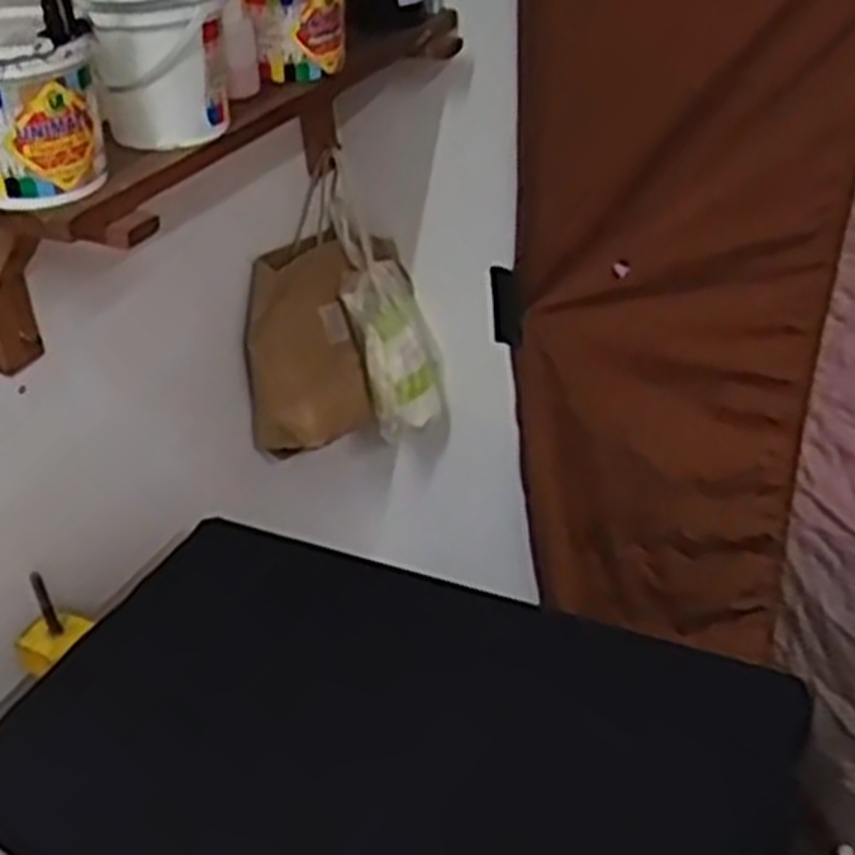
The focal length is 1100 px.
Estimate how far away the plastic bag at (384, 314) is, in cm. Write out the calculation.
Endpoints: (335, 153), (412, 430)
True size: about 38.3 cm
Size in the image = sqrt((412 - 335)^2 + (430 - 153)^2) = 288 px
Depth = focal length * true size / size in the image = 1100 * 38.3 / 288 = 146.3 cm
